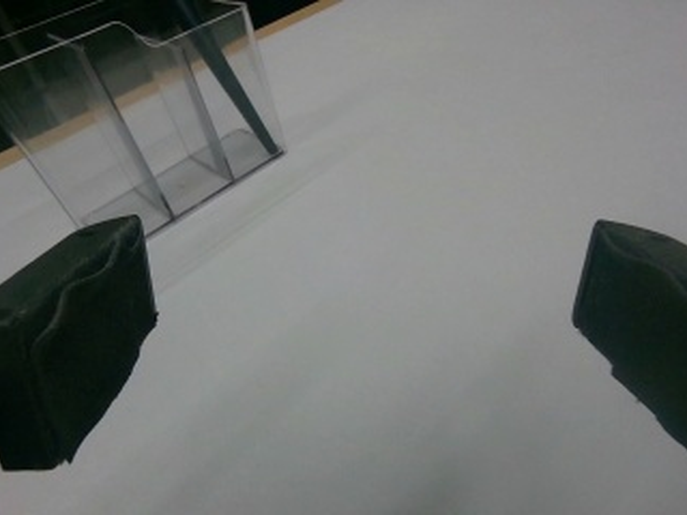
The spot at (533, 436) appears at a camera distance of 14 centimeters.
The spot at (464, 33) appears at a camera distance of 39 centimeters.
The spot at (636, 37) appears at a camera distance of 33 centimeters.
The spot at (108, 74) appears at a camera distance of 20 centimeters.
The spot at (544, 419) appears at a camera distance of 14 centimeters.
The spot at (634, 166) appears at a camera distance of 23 centimeters.
